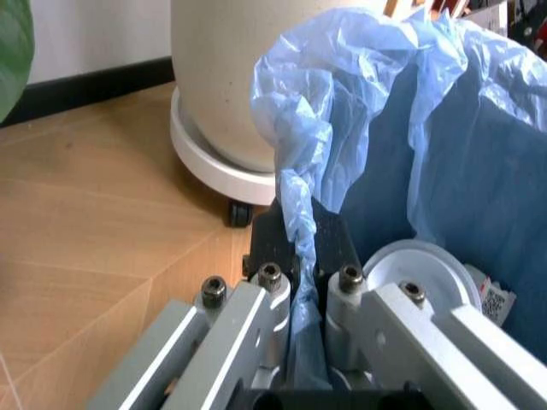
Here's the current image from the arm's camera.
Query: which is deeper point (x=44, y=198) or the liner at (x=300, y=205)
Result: point (x=44, y=198)
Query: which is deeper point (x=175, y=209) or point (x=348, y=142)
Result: point (x=175, y=209)
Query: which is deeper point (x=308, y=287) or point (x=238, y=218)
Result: point (x=238, y=218)
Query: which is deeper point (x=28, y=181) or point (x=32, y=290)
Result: point (x=28, y=181)
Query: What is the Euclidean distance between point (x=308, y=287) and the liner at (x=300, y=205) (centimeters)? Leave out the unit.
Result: 2.2
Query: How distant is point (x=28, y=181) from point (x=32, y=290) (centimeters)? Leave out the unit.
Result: 20.4
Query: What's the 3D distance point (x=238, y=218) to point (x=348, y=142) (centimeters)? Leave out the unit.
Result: 48.1
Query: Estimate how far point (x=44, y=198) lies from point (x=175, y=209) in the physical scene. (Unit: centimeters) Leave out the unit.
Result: 24.6
